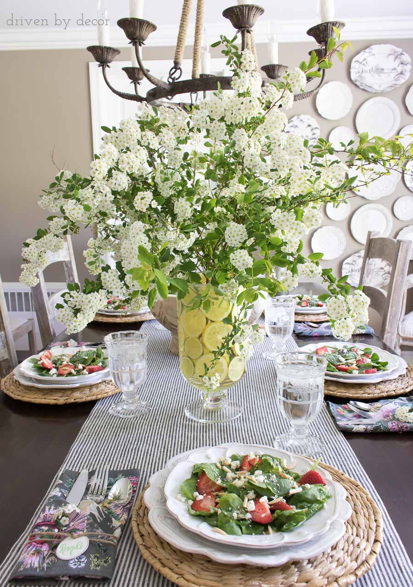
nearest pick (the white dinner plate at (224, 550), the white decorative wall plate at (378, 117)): the white dinner plate
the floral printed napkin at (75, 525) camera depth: 1.011 metres
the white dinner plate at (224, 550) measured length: 0.254 metres
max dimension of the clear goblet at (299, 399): 0.181 metres
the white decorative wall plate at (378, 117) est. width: 0.232 metres
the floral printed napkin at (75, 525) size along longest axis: 0.237 metres
